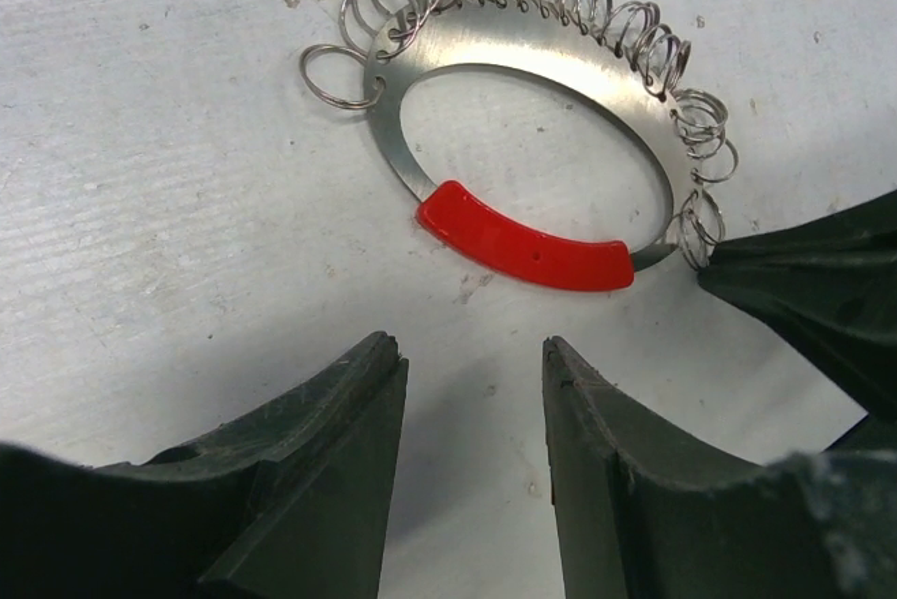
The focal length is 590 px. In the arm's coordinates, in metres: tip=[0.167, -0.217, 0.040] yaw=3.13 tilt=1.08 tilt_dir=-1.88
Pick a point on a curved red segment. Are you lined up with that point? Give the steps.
Curved red segment: pixel (550, 261)
Going straight down, the gripper lands at: (422, 345)
Gap right in the picture ≈ 0.044 m
Gap up in the picture ≈ 0.029 m
Picture right, in the arm's axes = (cos(yaw), sin(yaw)) = (cos(3.13), sin(3.13)) = (-1.000, 0.012)
Picture up, in the arm's axes = (-sin(yaw), cos(yaw)) = (-0.012, -1.000)
Move = gap right · picture right + gap up · picture up = 0.044 · (-1.000, 0.012) + 0.029 · (-0.012, -1.000) = (-0.044, -0.028) m
Target = tip + move = (0.167, -0.217) + (-0.044, -0.028) = (0.123, -0.245) m
Length of the move = √((-0.044)² + (-0.028)²) = 0.052 m
Lined up (within 0.02 m)? 0.052 ≥ 0.02, so no
